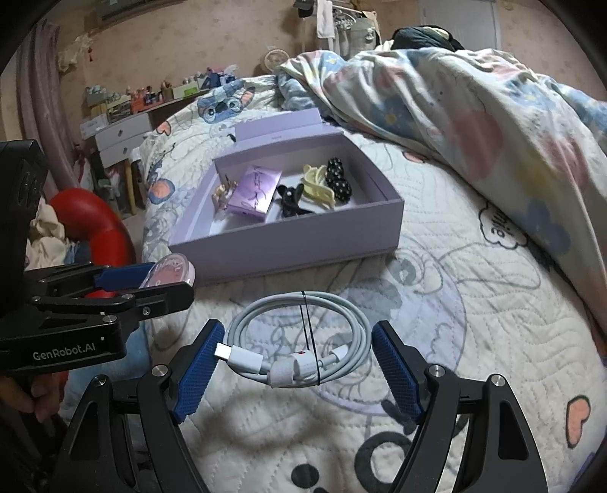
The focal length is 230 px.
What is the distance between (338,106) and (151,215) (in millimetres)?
543

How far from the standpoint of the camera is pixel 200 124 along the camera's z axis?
2.165 ft

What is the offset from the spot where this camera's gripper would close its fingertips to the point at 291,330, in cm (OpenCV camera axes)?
(-0.7, 2.3, 5.8)

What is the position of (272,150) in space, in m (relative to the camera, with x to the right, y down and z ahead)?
(-0.043, -0.175, 0.348)

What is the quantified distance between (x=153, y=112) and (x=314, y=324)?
5.595 feet

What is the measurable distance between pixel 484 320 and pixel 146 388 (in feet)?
0.822

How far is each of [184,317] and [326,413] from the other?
15.3 centimetres

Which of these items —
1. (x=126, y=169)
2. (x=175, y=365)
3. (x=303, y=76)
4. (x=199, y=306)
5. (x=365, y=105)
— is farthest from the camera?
(x=126, y=169)

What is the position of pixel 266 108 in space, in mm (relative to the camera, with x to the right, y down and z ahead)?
(-126, -579, 758)

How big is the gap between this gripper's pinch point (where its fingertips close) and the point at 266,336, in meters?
0.069

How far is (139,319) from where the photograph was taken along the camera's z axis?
0.100m

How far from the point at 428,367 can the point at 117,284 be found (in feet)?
0.666

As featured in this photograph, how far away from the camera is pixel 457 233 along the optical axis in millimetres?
234

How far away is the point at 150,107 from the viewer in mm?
1191

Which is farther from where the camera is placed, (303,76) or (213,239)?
(303,76)

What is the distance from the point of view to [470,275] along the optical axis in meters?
0.197

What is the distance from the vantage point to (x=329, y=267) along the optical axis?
226 millimetres

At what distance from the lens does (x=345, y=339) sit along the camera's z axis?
17.4 centimetres

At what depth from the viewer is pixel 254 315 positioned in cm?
12.1

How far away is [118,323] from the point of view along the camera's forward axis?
0.074 meters

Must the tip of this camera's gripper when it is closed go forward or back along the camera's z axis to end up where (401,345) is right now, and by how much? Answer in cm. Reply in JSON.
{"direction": "back", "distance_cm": 4.0}

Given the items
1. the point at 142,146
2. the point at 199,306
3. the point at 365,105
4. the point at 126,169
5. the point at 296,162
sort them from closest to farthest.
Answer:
the point at 199,306
the point at 296,162
the point at 365,105
the point at 142,146
the point at 126,169

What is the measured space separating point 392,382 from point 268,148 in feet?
1.179

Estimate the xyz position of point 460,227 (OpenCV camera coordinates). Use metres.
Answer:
(0.202, -0.039, 0.241)

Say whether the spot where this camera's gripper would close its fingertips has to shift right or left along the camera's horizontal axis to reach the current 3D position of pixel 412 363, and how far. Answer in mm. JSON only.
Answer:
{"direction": "right", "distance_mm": 43}

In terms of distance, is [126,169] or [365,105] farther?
[126,169]

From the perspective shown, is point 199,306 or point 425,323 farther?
point 199,306
